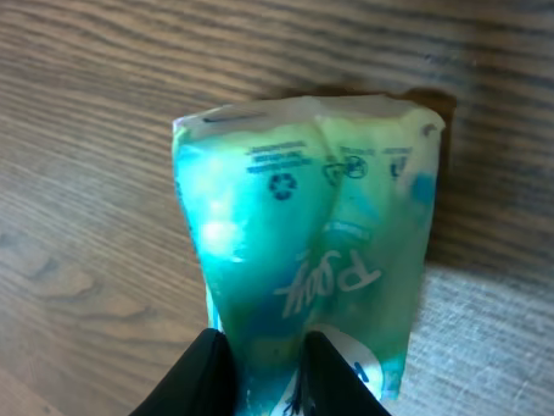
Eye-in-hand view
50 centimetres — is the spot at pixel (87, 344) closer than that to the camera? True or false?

true

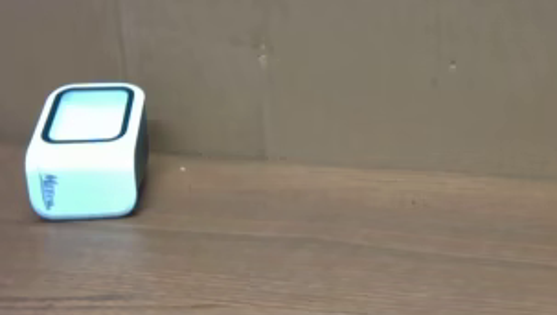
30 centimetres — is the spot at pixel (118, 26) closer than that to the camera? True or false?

false

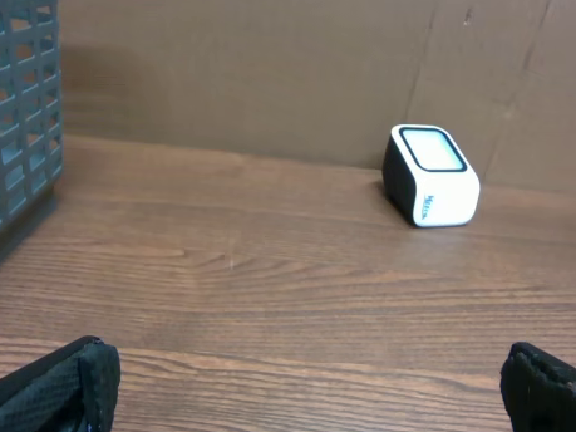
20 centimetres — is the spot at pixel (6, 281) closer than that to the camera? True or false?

false

